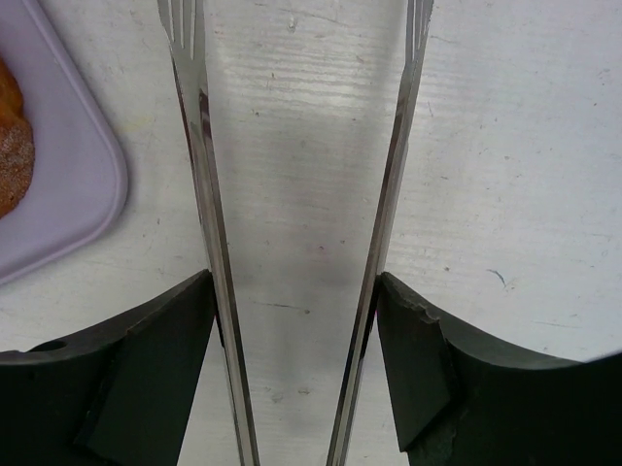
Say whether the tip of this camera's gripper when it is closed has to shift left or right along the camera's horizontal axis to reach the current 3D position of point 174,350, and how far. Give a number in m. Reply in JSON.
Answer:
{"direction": "left", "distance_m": 0.032}

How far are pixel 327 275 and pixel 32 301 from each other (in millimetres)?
152

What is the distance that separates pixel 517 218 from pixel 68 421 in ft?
0.610

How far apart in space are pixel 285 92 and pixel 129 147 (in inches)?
2.93

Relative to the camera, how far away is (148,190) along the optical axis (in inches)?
6.97

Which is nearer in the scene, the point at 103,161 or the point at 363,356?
the point at 103,161

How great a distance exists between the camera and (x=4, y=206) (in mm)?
168

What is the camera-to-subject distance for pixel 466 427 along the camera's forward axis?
6.6 cm

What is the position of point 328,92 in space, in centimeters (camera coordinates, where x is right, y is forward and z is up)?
(0.8, 16.5, 6.4)

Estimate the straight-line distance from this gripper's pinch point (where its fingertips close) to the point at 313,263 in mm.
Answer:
39

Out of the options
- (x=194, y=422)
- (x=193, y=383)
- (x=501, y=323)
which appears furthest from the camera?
(x=194, y=422)

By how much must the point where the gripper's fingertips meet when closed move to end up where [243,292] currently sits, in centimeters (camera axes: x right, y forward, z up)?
(-2.8, 4.2, -1.1)

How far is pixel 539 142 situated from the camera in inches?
6.69

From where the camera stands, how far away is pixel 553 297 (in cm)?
19.1

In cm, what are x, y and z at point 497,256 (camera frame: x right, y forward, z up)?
(9.1, 18.5, -0.9)

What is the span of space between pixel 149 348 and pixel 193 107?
0.113 meters

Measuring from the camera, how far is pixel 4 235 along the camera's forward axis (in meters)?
0.181

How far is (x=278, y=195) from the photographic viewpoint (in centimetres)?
17.8

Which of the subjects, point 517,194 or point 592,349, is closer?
point 517,194

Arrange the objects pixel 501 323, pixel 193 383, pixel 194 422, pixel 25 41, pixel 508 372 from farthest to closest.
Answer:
pixel 194 422, pixel 501 323, pixel 25 41, pixel 193 383, pixel 508 372

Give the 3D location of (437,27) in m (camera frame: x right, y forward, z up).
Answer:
(0.053, 0.158, 0.088)

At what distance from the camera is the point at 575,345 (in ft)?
0.652

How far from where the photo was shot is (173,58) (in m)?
0.161

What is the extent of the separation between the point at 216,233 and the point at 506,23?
0.511 feet

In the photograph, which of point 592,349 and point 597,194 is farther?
point 592,349

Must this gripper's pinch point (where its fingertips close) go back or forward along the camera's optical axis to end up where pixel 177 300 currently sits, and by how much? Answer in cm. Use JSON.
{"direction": "back", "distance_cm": 4.1}

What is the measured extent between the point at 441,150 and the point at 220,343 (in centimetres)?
14.6
